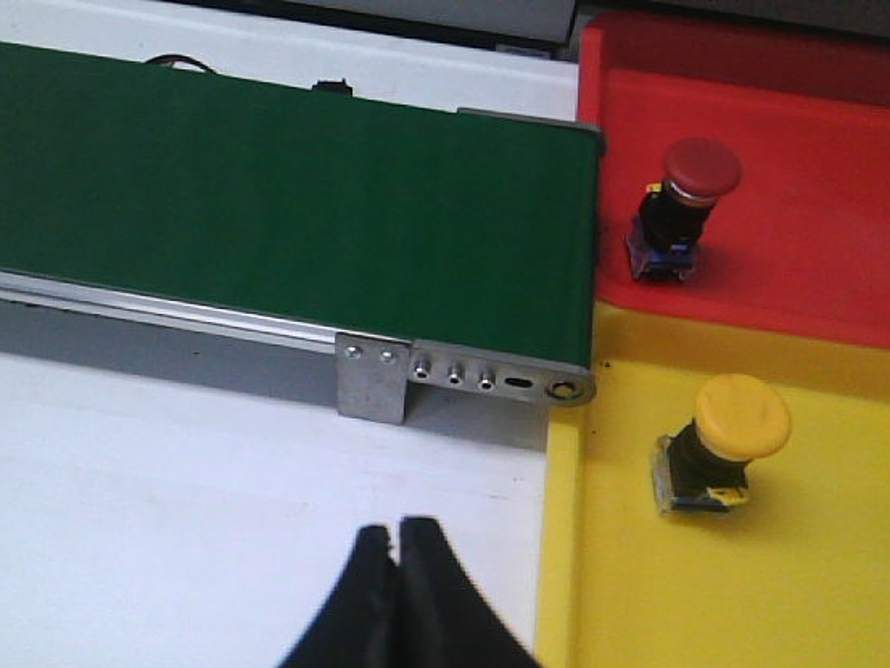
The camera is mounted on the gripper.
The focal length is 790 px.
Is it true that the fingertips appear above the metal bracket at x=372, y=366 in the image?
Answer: No.
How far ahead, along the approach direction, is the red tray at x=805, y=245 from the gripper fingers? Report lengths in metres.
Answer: It's 0.369 metres.
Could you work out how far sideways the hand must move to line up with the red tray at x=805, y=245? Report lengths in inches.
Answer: My estimate is 9.4 inches right.
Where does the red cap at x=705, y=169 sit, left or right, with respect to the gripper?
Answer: Confirmed: right.
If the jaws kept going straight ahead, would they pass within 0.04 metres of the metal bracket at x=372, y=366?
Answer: No.
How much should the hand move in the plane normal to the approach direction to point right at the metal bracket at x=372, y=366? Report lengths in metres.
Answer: Move the gripper 0.013 metres left and 0.053 metres down.
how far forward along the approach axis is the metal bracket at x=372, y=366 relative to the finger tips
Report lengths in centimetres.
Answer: The metal bracket at x=372, y=366 is 23.6 centimetres ahead.
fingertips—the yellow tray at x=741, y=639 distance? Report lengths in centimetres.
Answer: Estimated at 28.4 centimetres.
